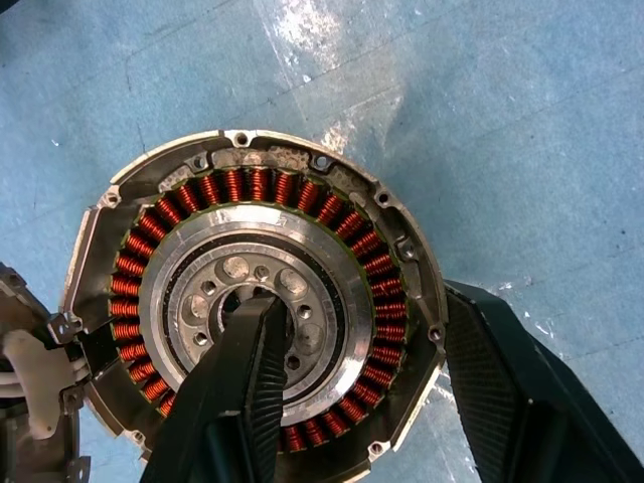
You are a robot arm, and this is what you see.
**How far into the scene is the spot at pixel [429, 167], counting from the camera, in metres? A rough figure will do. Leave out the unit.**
0.11

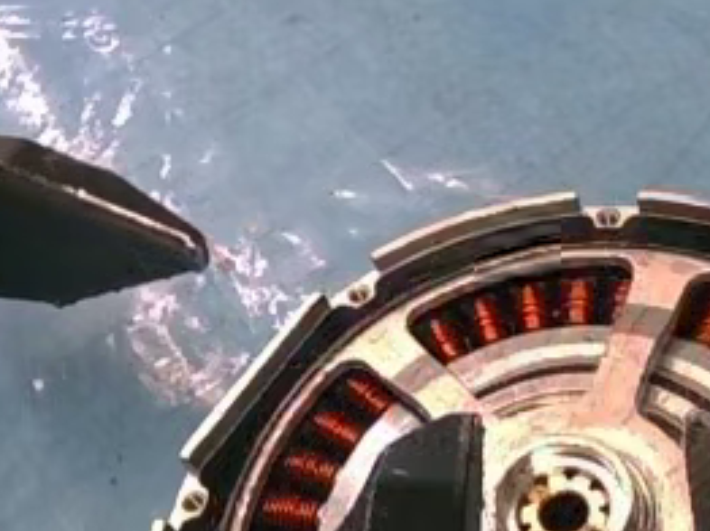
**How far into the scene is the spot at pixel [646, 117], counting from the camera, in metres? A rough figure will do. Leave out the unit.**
0.20

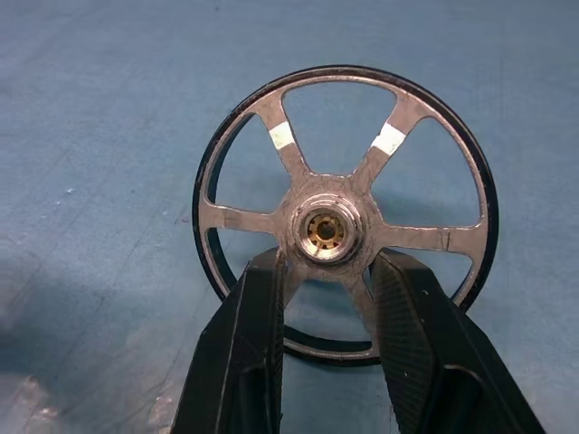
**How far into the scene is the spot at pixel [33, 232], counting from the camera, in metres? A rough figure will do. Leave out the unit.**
0.17

